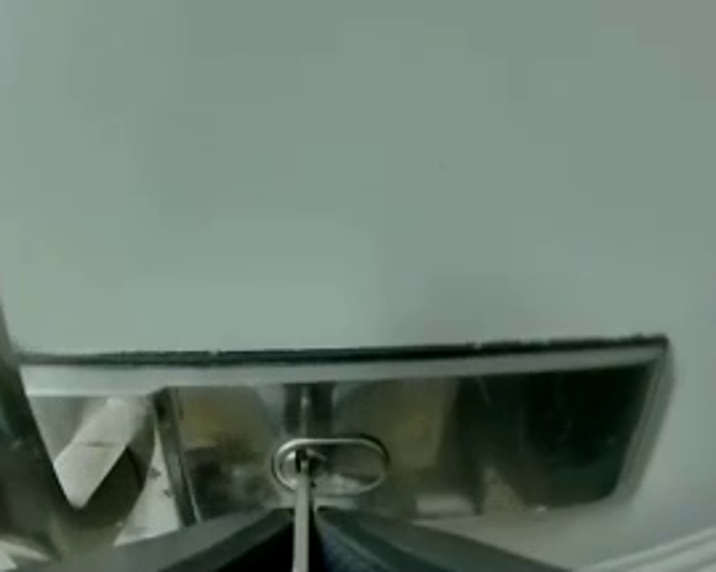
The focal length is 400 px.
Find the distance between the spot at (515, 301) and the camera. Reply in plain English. Approximately 4.9 inches.
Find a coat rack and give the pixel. I can't see the coat rack here.
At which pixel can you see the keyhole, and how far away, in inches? (344, 464), 5.0 inches
